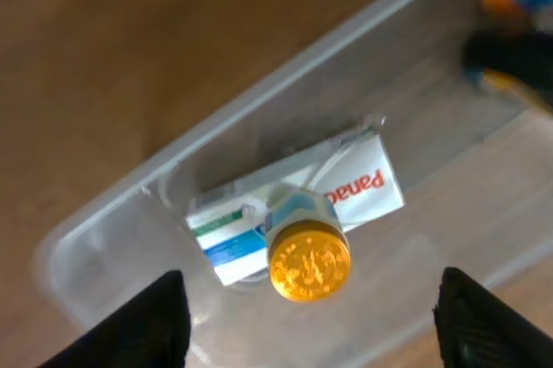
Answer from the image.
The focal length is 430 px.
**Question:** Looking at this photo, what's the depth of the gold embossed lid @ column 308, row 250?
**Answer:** 0.201 m

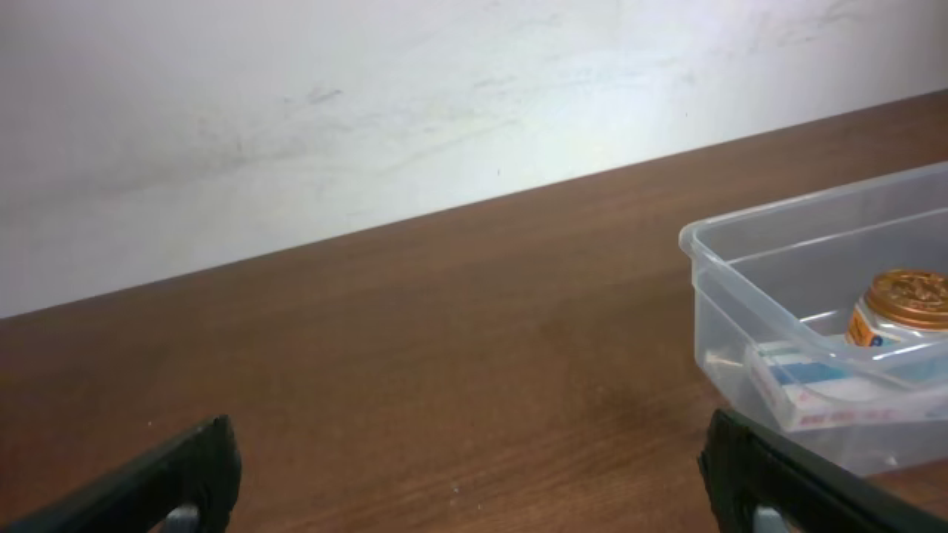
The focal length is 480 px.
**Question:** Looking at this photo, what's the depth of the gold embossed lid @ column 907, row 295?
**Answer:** 0.240 m

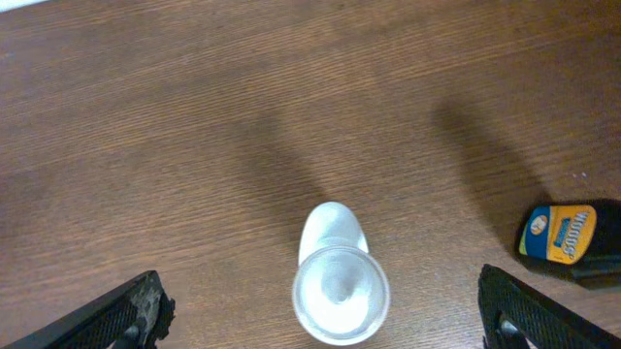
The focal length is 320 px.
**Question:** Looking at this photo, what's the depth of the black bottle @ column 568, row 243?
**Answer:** 0.177 m

